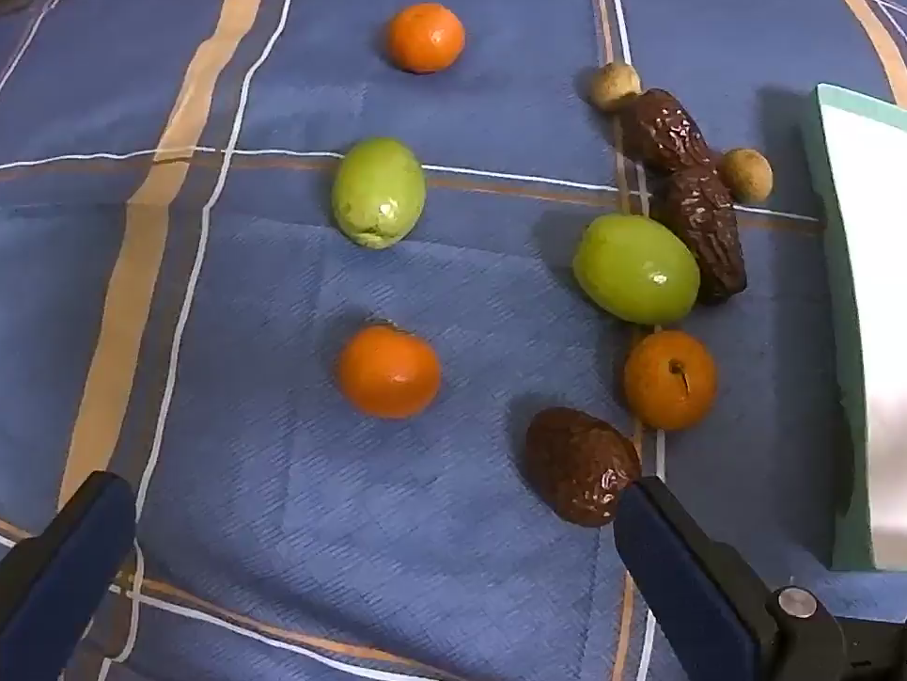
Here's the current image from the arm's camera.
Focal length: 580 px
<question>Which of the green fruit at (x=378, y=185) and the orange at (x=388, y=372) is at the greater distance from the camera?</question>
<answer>the green fruit</answer>
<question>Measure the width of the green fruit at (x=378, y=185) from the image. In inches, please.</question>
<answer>1.5 inches</answer>
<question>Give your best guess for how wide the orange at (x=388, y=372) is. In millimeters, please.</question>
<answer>35 millimeters</answer>
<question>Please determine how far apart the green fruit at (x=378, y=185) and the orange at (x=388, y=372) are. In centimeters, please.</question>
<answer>7.6 centimeters</answer>
